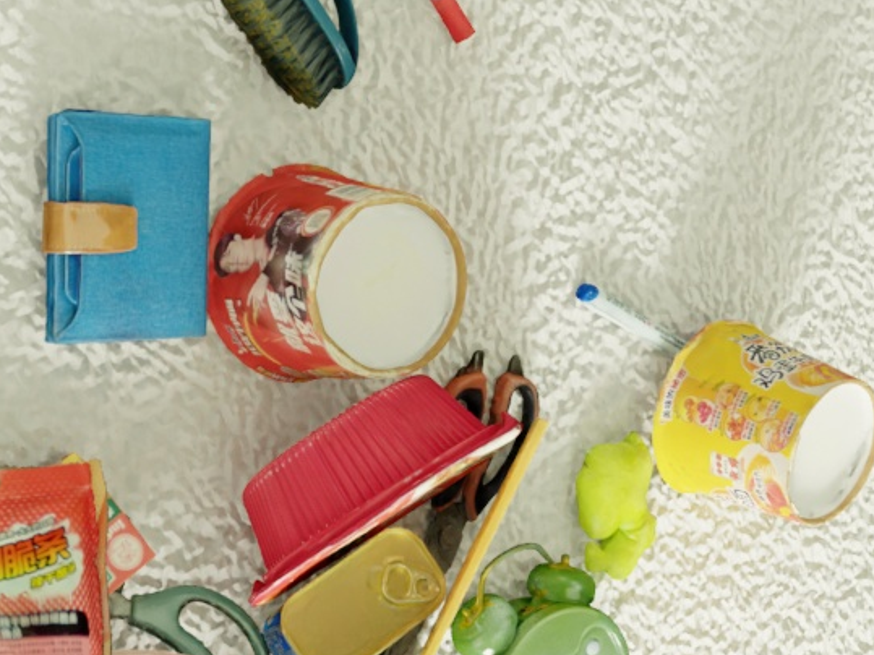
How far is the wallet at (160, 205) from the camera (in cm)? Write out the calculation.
Endpoints: (129, 114), (129, 341)
Real size ≈ 13.1 cm
Size in the image = 341 − 114 = 227 px
Focal length ≈ 1490 px
Depth = focal length × real size ÷ size in the image = 1490 × 13.1 ÷ 227 = 86.0 cm
